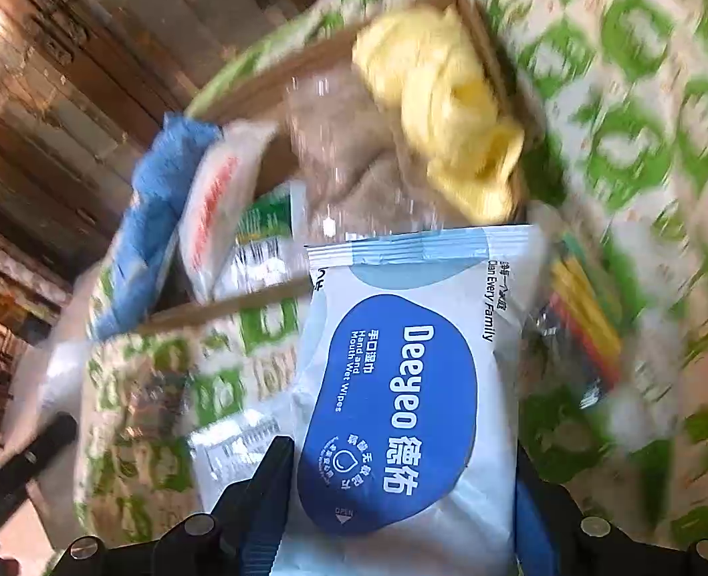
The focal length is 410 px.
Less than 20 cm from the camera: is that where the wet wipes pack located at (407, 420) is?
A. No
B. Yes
B
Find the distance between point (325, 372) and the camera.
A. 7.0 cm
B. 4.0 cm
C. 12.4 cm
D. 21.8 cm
C
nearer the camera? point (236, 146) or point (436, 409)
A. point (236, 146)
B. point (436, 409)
B
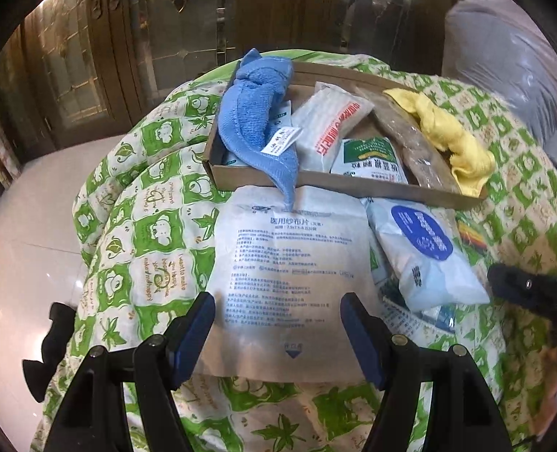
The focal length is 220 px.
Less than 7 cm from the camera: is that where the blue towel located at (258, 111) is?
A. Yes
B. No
B
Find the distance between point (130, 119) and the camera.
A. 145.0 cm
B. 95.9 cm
B
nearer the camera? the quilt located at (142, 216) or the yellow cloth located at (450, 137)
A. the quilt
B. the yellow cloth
A
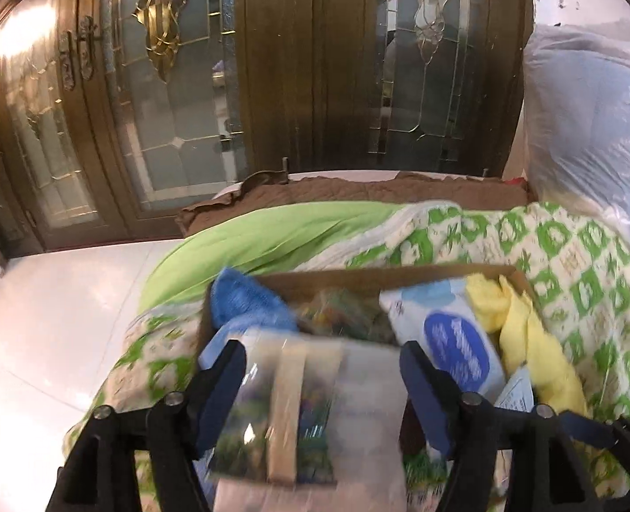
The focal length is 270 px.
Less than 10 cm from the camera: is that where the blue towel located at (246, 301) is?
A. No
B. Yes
A
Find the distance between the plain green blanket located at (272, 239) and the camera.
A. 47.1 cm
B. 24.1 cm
B
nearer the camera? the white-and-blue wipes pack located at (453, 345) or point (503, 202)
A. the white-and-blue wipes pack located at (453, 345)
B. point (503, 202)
A
